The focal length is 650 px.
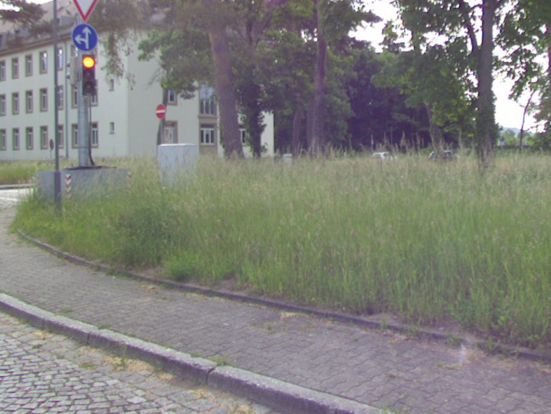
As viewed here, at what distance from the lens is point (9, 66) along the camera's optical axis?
67280mm

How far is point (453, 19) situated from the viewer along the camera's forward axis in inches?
781

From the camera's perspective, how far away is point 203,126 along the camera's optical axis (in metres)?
58.9

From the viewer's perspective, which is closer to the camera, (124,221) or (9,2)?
(124,221)

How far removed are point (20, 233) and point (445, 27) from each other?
14.0 m

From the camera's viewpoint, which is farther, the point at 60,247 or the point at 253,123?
the point at 253,123

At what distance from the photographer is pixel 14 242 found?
11441 mm

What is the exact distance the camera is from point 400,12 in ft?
73.8

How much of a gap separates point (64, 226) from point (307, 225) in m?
5.00

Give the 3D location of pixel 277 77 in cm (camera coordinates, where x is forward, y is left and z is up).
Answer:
(3016, -12, 590)

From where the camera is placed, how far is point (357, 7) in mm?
20874

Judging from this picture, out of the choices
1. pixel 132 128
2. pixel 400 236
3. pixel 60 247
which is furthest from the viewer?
pixel 132 128

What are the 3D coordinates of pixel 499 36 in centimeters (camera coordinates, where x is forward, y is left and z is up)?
(2139, -765, 564)

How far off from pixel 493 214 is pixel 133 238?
16.5 feet

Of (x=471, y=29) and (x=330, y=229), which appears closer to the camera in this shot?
(x=330, y=229)

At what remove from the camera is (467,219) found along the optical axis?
19.2 ft

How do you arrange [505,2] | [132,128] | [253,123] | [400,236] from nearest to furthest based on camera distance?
[400,236]
[505,2]
[253,123]
[132,128]

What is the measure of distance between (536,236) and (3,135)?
237 ft

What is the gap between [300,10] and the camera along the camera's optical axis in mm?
31106

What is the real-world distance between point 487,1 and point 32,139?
53912 millimetres

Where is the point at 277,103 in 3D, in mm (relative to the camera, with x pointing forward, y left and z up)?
(29190, -98, 4549)

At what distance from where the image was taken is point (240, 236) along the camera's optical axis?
24.2ft

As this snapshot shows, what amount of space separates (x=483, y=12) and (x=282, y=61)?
1284 centimetres
